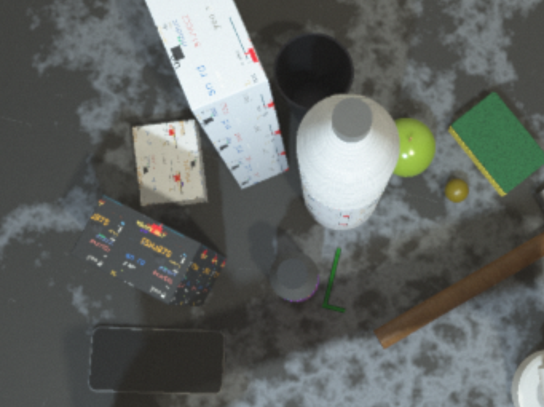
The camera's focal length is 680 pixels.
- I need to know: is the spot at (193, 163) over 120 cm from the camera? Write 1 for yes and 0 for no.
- 0
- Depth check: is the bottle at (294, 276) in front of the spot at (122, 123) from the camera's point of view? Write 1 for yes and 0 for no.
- 1
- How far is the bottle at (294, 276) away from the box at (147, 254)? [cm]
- That's roughly 14.0 cm.
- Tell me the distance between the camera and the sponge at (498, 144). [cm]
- Around 77.7 cm.
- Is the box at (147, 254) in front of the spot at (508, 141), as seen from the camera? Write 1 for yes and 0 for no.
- 1
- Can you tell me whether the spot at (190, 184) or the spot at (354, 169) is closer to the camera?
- That's the spot at (354, 169).
